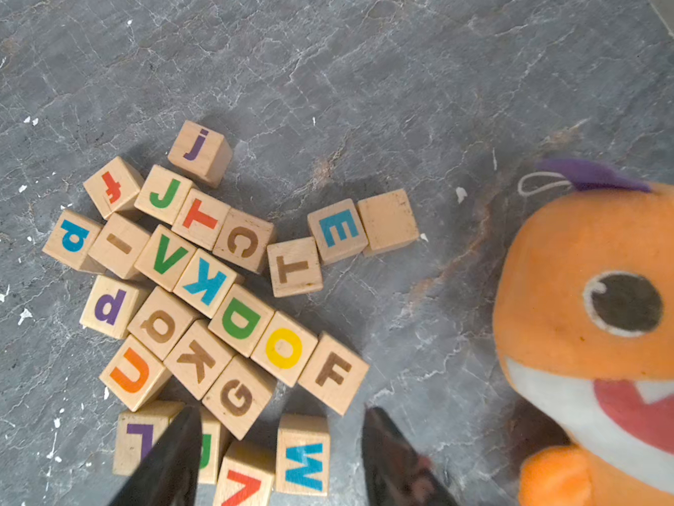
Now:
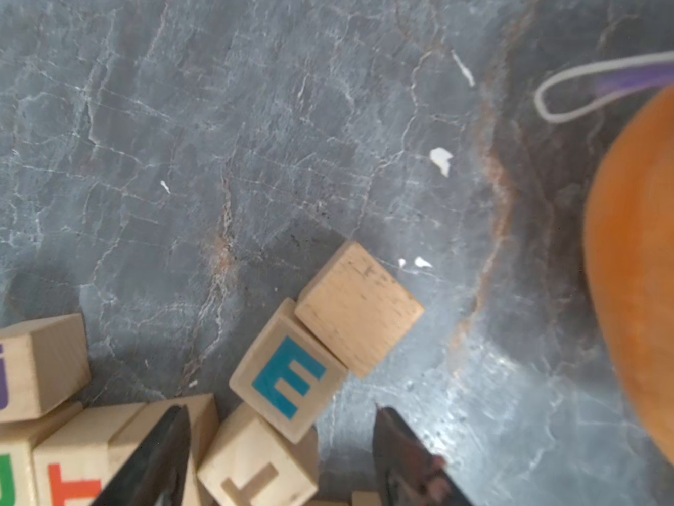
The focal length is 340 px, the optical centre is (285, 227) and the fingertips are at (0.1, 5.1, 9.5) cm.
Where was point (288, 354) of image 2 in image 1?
[344, 217]
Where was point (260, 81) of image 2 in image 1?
[390, 103]
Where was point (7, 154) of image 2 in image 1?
[243, 56]
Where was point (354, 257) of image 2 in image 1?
[400, 194]
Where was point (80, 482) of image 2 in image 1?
[206, 216]
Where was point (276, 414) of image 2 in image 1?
[323, 241]
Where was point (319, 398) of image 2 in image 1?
[347, 246]
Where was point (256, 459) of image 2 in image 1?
[301, 255]
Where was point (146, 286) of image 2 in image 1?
[275, 161]
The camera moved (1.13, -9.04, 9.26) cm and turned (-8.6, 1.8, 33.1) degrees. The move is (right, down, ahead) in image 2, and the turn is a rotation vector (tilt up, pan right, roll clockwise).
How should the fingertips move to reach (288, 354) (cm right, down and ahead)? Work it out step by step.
Same point in image 1: (344, 217)
Lens distortion: small
With the camera's turn undone = (344, 217) rotated by (8.6, -1.8, -33.1) degrees = (305, 140)
Parallax in y = 140 − 354 = -214 px
Pixels from centre = 140 − 227 = -87 px
Depth = (focal length × move down − pixels from centre × move ahead) / parallax = (340 × (-9.04) − (-87) × 9.26) / (-214) = (-3073.6 − (-805.62)) / (-214) = -2267.98 / (-214) = 10.6 cm
Right of the camera ≈ 0.1 cm
Down from the camera ≈ 3.7 cm
From the fingertips = (right, down, depth) − fingertips = (0.1, 3.7, 10.6) − (0.1, 5.1, 9.5) = (0.0, -1.4, 1.1) cm
Between the fingers? no
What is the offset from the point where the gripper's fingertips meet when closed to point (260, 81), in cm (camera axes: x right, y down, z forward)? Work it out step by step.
Same point in image 1: (390, 103)
Lens distortion: small
With the camera's turn undone = (390, 103) rotated by (8.6, -1.8, -33.1) degrees = (281, 7)
Parallax in y = 7 − 81 = -74 px
Pixels from centre = 7 − 227 = -220 px
Depth = (focal length × move down − pixels from centre × move ahead) / parallax = (340 × (-9.04) − (-220) × 9.26) / (-74) = (-3073.6 − (-2037.2)) / (-74) = -1036.4 / (-74) = 14.0 cm
Right of the camera ≈ -1.0 cm
Down from the camera ≈ -5.6 cm
From the fingertips = (right, down, depth) − fingertips = (-1.0, -5.6, 14.0) − (0.1, 5.1, 9.5) = (-1.1, -10.7, 4.5) cm
Between the fingers? no
